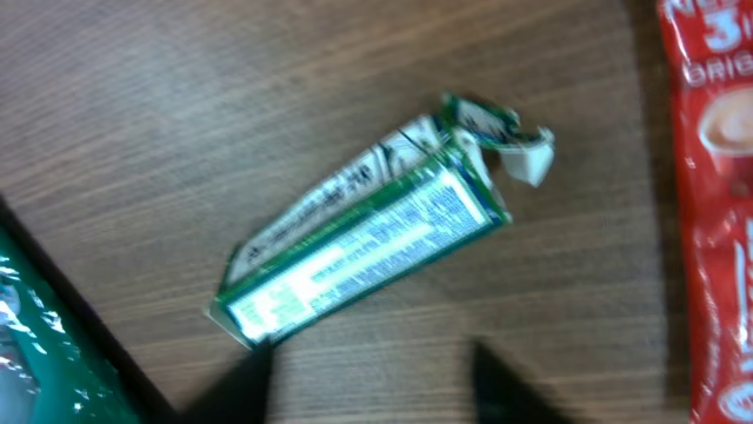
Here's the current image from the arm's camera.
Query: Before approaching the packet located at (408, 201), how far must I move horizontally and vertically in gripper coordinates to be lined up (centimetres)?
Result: Right by 0.9 centimetres / up by 3.2 centimetres.
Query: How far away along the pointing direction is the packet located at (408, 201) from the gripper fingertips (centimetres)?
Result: 1.9 centimetres.
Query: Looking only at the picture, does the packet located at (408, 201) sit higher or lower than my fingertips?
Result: Higher.
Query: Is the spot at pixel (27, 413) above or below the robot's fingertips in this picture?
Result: Below.
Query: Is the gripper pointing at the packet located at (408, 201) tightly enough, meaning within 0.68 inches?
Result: No.
